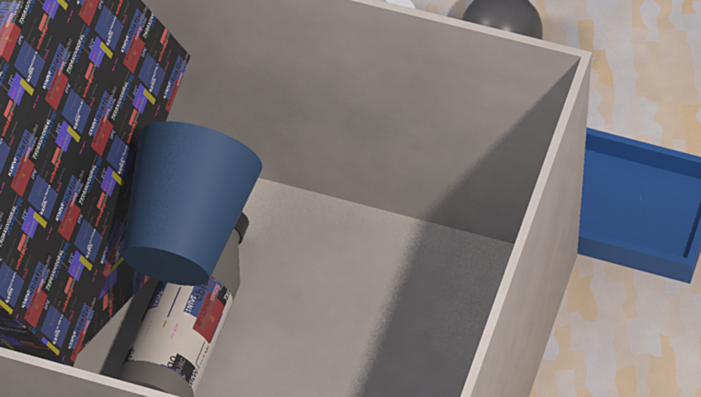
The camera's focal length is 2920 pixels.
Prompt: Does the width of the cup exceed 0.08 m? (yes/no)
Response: no

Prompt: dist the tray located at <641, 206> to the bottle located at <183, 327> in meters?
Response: 0.32 m

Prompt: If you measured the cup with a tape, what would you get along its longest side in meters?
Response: 0.10 m

